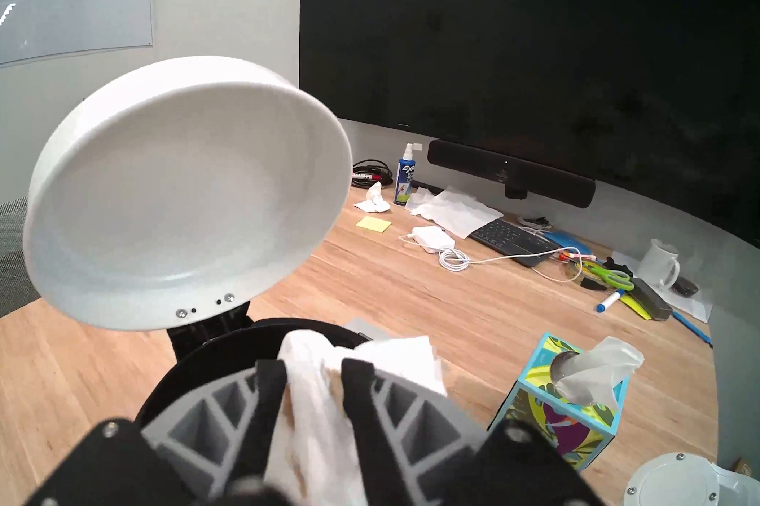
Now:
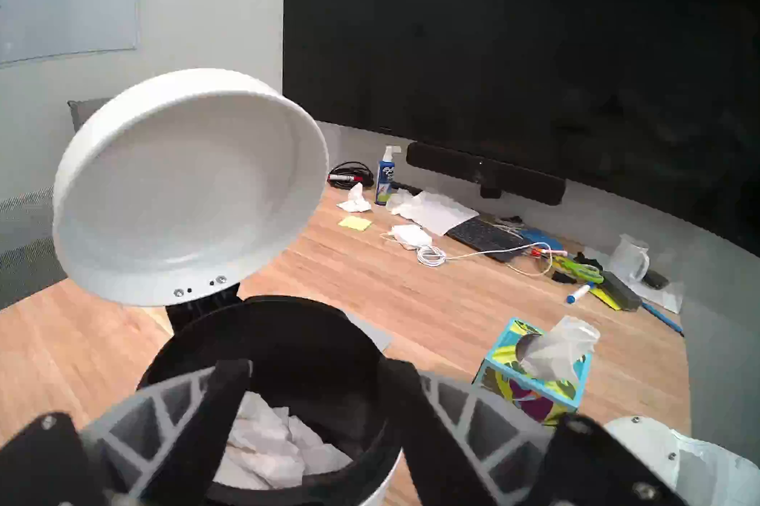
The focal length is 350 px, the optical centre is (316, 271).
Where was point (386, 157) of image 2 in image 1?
[406, 155]
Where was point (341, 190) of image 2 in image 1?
[358, 189]
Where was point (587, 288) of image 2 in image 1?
[616, 296]
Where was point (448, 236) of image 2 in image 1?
[471, 239]
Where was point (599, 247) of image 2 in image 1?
[628, 251]
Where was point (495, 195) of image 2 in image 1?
[520, 195]
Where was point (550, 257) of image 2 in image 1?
[580, 262]
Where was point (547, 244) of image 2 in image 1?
[576, 248]
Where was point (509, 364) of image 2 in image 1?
[544, 387]
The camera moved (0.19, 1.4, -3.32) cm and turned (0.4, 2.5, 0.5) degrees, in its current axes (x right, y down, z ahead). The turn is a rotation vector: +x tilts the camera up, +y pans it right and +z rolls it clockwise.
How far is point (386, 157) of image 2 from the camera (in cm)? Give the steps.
Same point in image 1: (406, 155)
Lens distortion: small
Corrected for the turn = (406, 155) rotated by (-0.4, -2.5, -0.5) degrees = (389, 158)
Shift in x = 389 - 386 = 3 px, too small to triangulate
Depth ≈ 108.5 cm
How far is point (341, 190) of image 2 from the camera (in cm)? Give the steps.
Same point in image 1: (358, 189)
Lens distortion: small
Corrected for the turn = (358, 189) rotated by (-0.4, -2.5, -0.5) degrees = (342, 192)
Shift in y = 192 - 190 = 2 px, too small to triangulate
Depth ≈ 124.1 cm
